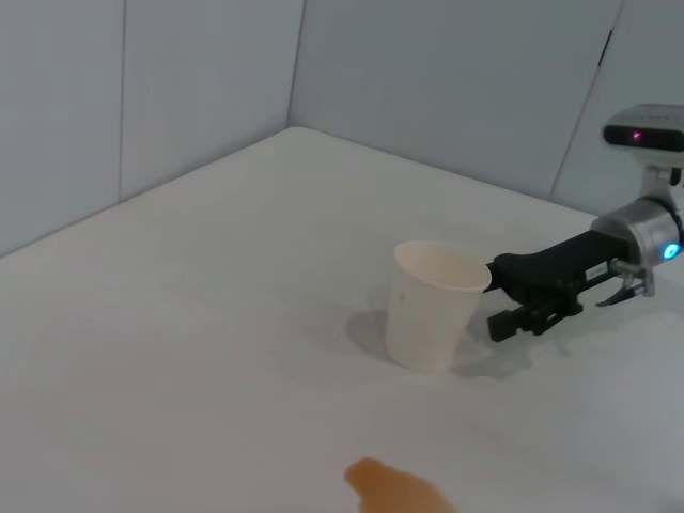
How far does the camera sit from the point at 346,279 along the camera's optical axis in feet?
1.96

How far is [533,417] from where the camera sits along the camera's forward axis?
0.48 m

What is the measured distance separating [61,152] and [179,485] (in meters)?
0.31

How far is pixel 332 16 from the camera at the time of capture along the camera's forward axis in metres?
0.87

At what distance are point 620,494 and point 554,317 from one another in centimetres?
13.5

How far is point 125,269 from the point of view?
0.54 m

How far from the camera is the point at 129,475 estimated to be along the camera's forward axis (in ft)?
1.19

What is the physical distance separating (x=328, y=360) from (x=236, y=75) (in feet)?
1.36

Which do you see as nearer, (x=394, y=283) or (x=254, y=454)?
(x=254, y=454)

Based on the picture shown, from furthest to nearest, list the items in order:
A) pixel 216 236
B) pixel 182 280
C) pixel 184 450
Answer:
1. pixel 216 236
2. pixel 182 280
3. pixel 184 450

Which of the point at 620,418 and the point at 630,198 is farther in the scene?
the point at 630,198

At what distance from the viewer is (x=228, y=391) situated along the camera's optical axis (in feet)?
1.43

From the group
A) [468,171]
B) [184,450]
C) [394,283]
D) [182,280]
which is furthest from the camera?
[468,171]

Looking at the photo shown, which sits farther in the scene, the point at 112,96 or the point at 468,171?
the point at 468,171

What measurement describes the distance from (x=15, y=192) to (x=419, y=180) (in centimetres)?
51.1

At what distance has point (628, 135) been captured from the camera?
1.612 feet

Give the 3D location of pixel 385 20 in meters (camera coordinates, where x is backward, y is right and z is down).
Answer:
(-0.847, 0.065, -0.309)

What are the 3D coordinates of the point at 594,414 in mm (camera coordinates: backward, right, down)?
(-496, 196, 117)

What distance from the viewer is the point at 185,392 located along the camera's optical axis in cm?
42.6

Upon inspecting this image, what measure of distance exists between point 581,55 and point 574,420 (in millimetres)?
487

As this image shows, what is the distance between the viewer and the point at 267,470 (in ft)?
1.25

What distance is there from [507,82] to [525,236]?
20.6 cm

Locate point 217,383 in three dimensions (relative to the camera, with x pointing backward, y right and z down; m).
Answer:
(-0.440, -0.079, 0.084)
